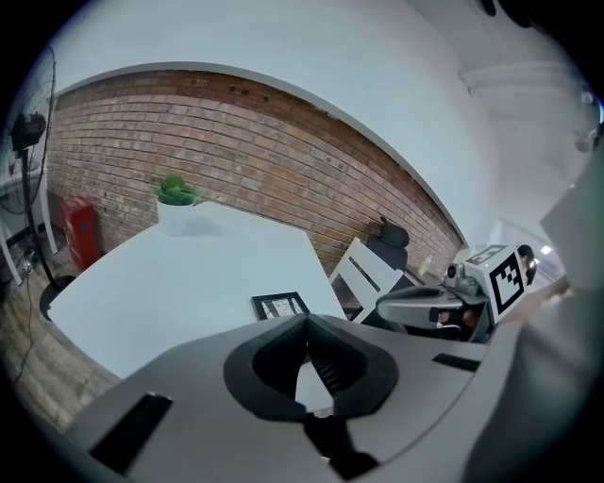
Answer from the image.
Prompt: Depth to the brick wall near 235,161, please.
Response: Roughly 64.7 cm.

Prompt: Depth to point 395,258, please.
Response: Roughly 91.1 cm.

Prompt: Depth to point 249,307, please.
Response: Roughly 25.7 cm.

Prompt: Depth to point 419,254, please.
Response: Roughly 130.2 cm.

